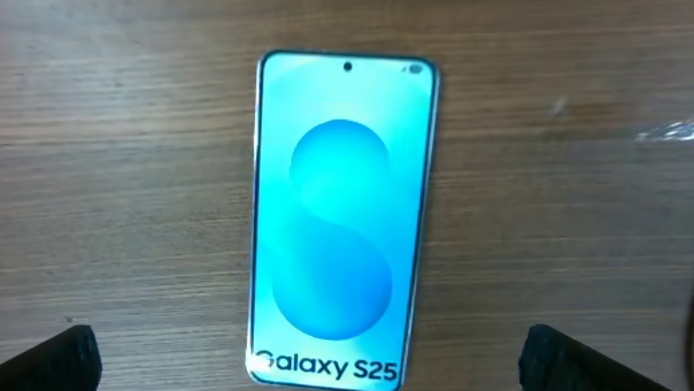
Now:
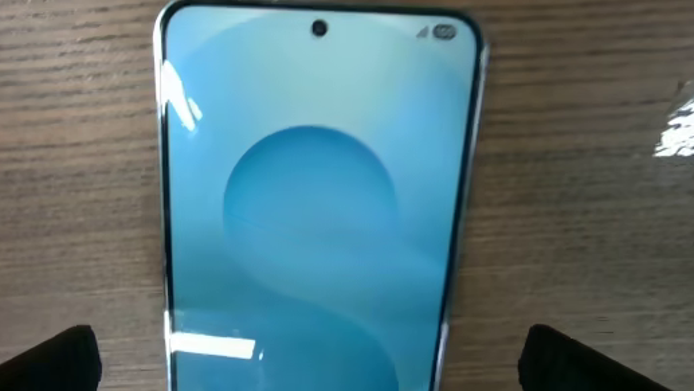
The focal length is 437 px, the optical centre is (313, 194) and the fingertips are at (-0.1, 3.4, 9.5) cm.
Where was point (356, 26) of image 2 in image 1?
[368, 65]
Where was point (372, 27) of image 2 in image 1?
[376, 66]
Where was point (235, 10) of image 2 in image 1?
[302, 56]
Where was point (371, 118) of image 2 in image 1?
[375, 116]
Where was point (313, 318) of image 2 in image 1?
[341, 236]
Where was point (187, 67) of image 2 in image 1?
[274, 87]
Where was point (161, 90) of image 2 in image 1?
[259, 100]
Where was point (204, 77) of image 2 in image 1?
[284, 92]
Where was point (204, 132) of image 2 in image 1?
[282, 123]
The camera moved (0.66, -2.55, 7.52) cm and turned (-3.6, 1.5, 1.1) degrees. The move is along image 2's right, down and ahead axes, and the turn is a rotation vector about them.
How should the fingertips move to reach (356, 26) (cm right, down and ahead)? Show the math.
Same point in image 1: (368, 65)
Lens distortion: small
Without the rotation = (368, 65) rotated by (3.6, -1.5, -1.1) degrees = (355, 34)
Disparity in y = 34 - 26 = 8 px, too small to triangulate
Depth by eye ≈ 9.0 cm
Right of the camera = (x - centre x) · depth / focal length = (356 - 313) · 9.0 / 437 = 0.9 cm
Down from the camera = (y - centre y) · depth / focal length = (26 - 194) · 9.0 / 437 = -3.5 cm
Offset = (right, down, depth) - fingertips = (0.9, -3.5, 9.0) - (-0.1, 3.4, 9.5) = (1.0, -6.9, -0.5) cm
If I closed now, would that point be between the fingertips? no
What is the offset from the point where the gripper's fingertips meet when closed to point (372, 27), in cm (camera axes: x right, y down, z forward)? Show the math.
Same point in image 1: (376, 66)
Lens distortion: small
Without the rotation = (376, 66) rotated by (3.6, -1.5, -1.1) degrees = (363, 35)
Disparity in x = 363 - 372 = -9 px, too small to triangulate
Depth by eye ≈ 9.0 cm
Right of the camera = (x - centre x) · depth / focal length = (372 - 313) · 9.0 / 437 = 1.2 cm
Down from the camera = (y - centre y) · depth / focal length = (27 - 194) · 9.0 / 437 = -3.4 cm
Offset = (right, down, depth) - fingertips = (1.2, -3.4, 9.0) - (-0.1, 3.4, 9.5) = (1.3, -6.8, -0.5) cm
If I closed now, would that point be between the fingertips? no
